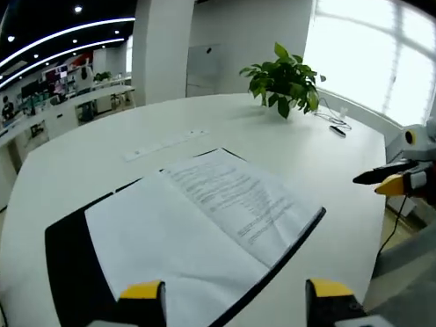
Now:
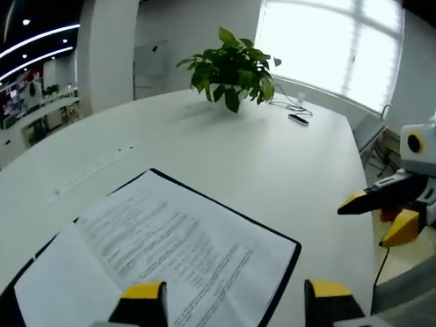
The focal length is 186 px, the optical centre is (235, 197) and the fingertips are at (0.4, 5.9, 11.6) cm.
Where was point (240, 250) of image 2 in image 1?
[285, 201]
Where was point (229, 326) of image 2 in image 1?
[274, 240]
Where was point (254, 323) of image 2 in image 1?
[291, 242]
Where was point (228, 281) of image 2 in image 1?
[276, 216]
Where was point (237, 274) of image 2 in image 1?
[282, 213]
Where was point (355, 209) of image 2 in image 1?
[366, 180]
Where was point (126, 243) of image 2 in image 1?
[206, 186]
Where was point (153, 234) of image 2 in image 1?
[226, 183]
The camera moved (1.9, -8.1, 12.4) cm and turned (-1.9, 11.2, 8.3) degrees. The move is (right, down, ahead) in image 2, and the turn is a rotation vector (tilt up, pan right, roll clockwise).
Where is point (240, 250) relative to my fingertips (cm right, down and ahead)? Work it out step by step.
Same point in image 1: (285, 201)
Lens distortion: small
Without the rotation = (285, 201) rotated by (1.9, -11.2, -8.3) degrees = (247, 190)
Parallax in y = 190 - 250 = -60 px
Pixels from centre = 190 - 197 = -7 px
Depth = (focal length · move down - pixels from centre · move ahead) / parallax = (186 · (-8.1) - (-7) · 12.4) / (-60) = (-1506.6 - (-86.8)) / (-60) = -1419.8 / (-60) = 23.7 cm
Right of the camera ≈ 0.6 cm
Down from the camera ≈ 7.0 cm
Offset = (right, down, depth) - fingertips = (0.6, 7.0, 23.7) - (0.4, 5.9, 11.6) = (0.2, 1.1, 12.1) cm
Is that point where the fingertips would close? no
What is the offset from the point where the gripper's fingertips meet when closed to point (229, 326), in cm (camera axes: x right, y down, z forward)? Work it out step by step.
Same point in image 1: (274, 240)
Lens distortion: too large to triangulate
Depth ≈ 15.6 cm
Right of the camera ≈ -0.5 cm
Down from the camera ≈ 13.1 cm
Offset = (right, down, depth) - fingertips = (-0.5, 13.1, 15.6) - (0.4, 5.9, 11.6) = (-0.9, 7.2, 4.0) cm
Is that point where the fingertips would close? no
